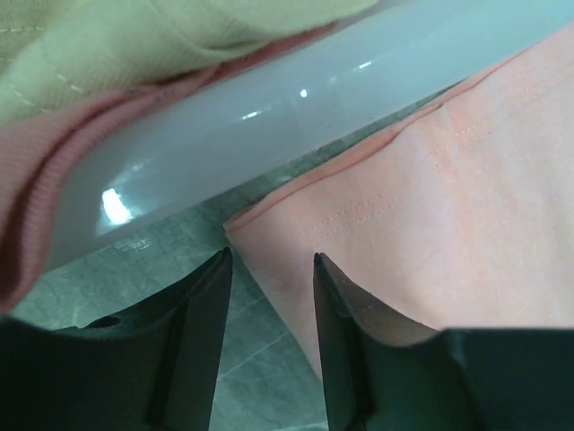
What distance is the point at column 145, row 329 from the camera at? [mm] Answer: 66 mm
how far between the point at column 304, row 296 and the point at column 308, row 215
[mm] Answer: 41 mm
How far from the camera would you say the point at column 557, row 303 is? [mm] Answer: 204 mm
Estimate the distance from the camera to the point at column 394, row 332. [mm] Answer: 71 mm
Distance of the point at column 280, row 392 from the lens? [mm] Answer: 179 mm
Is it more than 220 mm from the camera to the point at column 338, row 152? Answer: no
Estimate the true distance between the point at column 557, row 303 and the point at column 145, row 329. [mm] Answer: 234 mm
